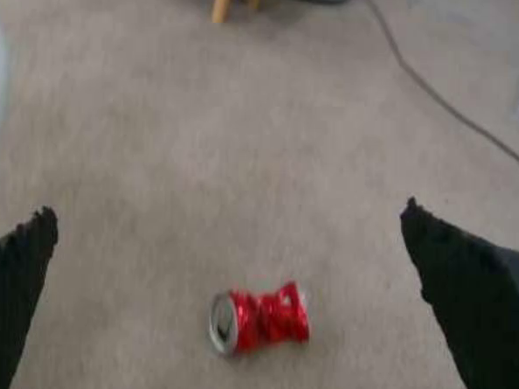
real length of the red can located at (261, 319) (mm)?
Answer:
Roughly 116 mm.
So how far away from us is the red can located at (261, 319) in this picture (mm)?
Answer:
Roughly 501 mm from the viewpoint.
